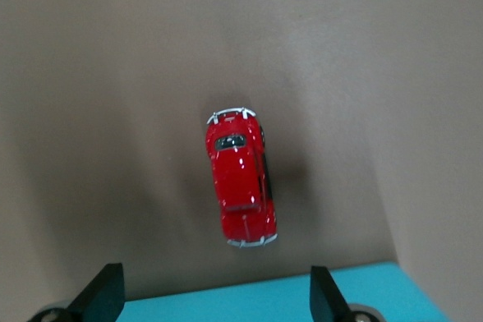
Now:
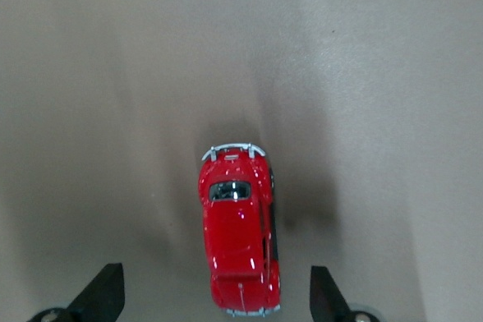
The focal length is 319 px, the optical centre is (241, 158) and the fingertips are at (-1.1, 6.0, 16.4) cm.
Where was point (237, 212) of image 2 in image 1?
[237, 159]
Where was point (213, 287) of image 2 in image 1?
[223, 223]
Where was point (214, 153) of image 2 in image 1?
[216, 117]
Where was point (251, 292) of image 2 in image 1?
[253, 222]
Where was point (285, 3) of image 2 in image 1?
out of view
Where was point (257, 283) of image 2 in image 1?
[257, 214]
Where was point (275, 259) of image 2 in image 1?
[270, 198]
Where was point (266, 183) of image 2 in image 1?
[258, 137]
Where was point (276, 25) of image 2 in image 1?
[256, 15]
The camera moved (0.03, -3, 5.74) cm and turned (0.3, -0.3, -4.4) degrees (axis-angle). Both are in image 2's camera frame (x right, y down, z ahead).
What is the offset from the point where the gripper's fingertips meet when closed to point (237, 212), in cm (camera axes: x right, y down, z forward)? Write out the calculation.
Same point in image 1: (237, 159)
Lens distortion: small
With the camera's turn undone = (237, 159) rotated by (-0.3, 0.3, 4.4) degrees = (239, 160)
Parallax in y = 160 - 212 = -52 px
Pixels from centre = 160 - 158 = 2 px
Depth = (focal length × move down - pixels from centre × move ahead) / parallax = (319 × (-3) - 2 × 5.74) / (-52) = (-957 - 11.48) / (-52) = -968.48 / (-52) = 18.6 cm
Right of the camera = (x - centre x) × depth / focal length = (237 - 241) × 18.6 / 319 = -0.2 cm
Down from the camera = (y - centre y) × depth / focal length = (212 - 158) × 18.6 / 319 = 3.1 cm
Offset = (right, down, depth) - fingertips = (-0.2, 3.1, 18.6) - (-1.1, 6.0, 16.4) = (0.9, -2.9, 2.2) cm
Would the fingertips close on that exact spot? no
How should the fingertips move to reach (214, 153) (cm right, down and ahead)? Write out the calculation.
Same point in image 1: (216, 117)
Lens distortion: small
With the camera's turn undone = (216, 117) rotated by (-0.3, 0.3, 4.4) degrees = (221, 117)
Parallax in y = 117 - 153 = -36 px
Pixels from centre = 117 - 158 = -41 px
Depth = (focal length × move down - pixels from centre × move ahead) / parallax = (319 × (-3) - (-41) × 5.74) / (-36) = (-957 - (-235.34)) / (-36) = -721.66 / (-36) = 20.0 cm
Right of the camera = (x - centre x) × depth / focal length = (214 - 241) × 20.0 / 319 = -1.7 cm
Down from the camera = (y - centre y) × depth / focal length = (153 - 158) × 20.0 / 319 = -0.3 cm
Offset = (right, down, depth) - fingertips = (-1.7, -0.3, 20.0) - (-1.1, 6.0, 16.4) = (-0.6, -6.3, 3.6) cm
Would the fingertips close on that exact spot? no
